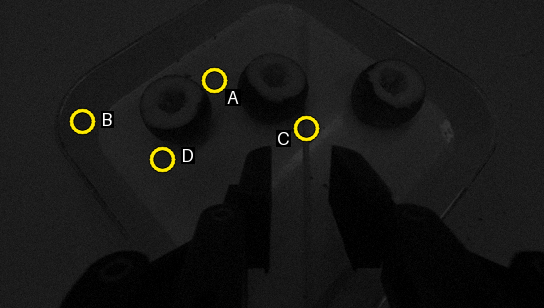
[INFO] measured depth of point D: 12.5 cm.
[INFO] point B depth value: 12.4 cm.
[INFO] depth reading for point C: 13.1 cm.
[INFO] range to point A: 14.3 cm.
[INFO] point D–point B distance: 4.0 cm.
